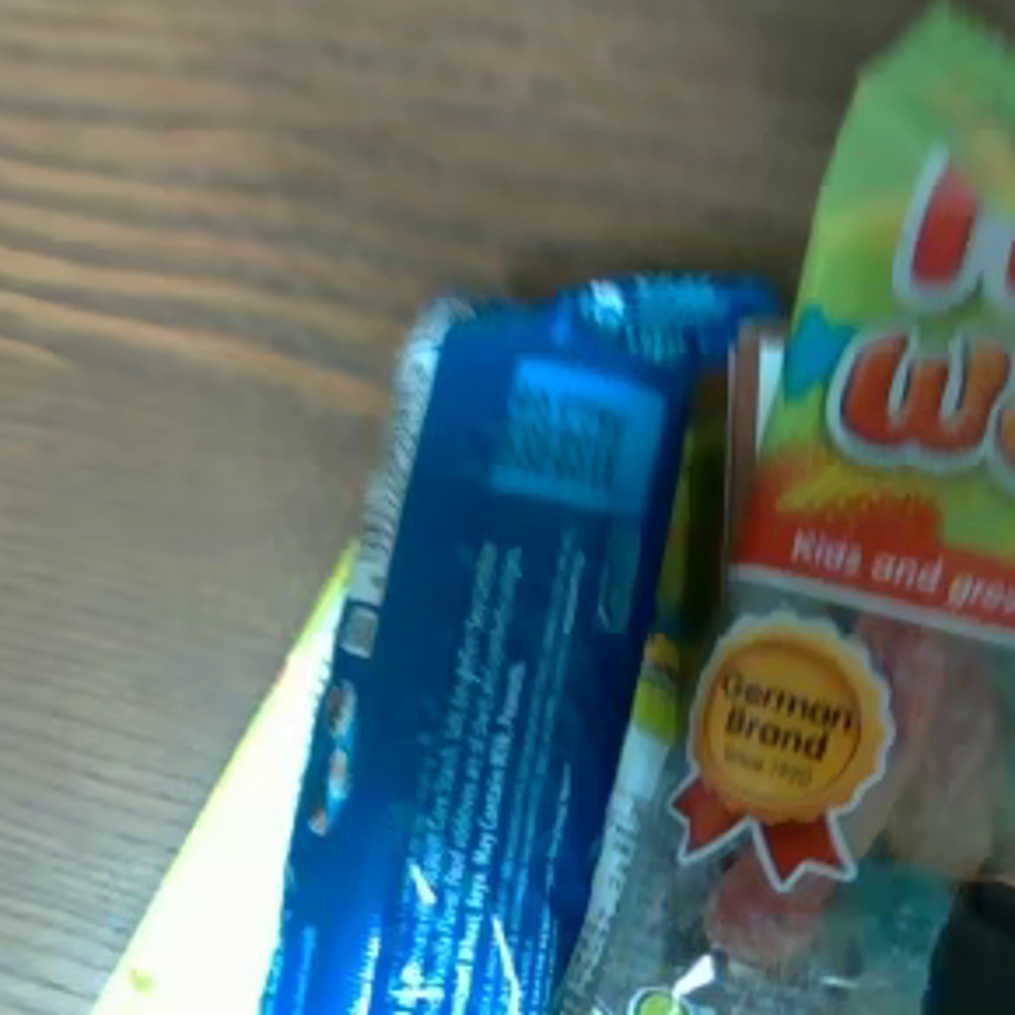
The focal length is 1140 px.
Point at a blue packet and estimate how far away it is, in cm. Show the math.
Pixel: (523, 481)
Edge pixels: (330, 672), (614, 760)
Apparent span = √((614 − 330)² + (760 − 672)²) = 297 px
Physical span ≈ 4.0 cm
Distance from the camera = focal length × physical span / apparent span = 1140 × 4.0 / 297 = 15.4 cm
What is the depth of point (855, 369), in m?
0.14
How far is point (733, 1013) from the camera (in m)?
0.14
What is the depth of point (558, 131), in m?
0.22
